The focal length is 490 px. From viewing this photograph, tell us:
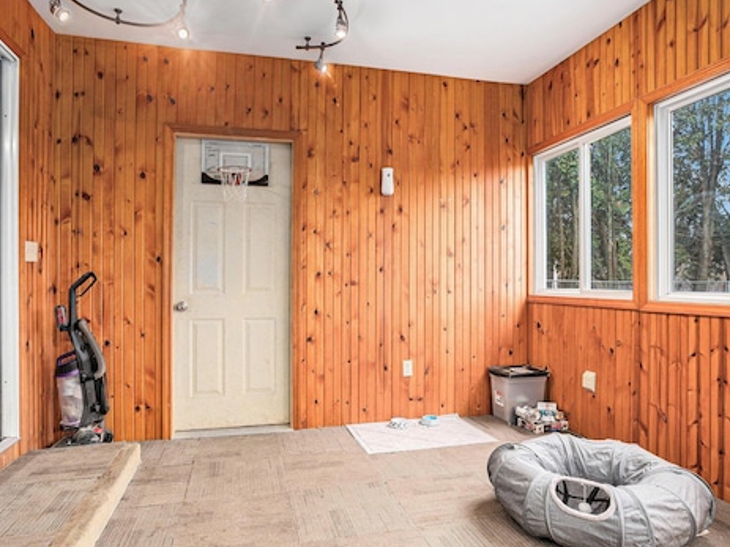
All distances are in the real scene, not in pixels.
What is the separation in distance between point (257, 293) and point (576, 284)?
2445mm

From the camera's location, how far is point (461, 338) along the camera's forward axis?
13.3ft

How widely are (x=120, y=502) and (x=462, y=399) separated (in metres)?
2.59

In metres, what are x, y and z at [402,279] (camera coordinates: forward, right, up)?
(3.95, 0.30, -0.06)

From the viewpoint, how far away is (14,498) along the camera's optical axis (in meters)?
2.26

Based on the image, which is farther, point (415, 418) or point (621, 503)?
point (415, 418)

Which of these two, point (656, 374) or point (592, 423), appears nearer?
point (656, 374)

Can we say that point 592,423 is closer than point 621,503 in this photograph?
No

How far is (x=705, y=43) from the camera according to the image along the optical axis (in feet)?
8.60

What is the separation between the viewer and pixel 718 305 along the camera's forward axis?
2.53 metres

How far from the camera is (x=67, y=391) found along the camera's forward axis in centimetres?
309

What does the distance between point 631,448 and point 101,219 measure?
3569 millimetres

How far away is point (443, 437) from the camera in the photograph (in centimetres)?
348

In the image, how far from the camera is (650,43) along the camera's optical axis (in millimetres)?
2988

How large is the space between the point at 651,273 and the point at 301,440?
252 centimetres

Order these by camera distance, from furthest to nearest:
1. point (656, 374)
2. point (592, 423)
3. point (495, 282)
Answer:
point (495, 282)
point (592, 423)
point (656, 374)

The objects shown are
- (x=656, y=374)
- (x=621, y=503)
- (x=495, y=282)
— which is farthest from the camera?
(x=495, y=282)

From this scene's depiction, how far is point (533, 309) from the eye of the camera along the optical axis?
413 centimetres

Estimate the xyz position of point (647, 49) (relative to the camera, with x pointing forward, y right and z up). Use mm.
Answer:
(3010, 1700, 1344)

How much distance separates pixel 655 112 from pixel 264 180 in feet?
8.70

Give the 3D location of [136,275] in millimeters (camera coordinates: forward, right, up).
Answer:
(3446, -1604, -15)

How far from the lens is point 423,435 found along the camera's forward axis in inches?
139

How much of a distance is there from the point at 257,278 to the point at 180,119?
1.26 metres
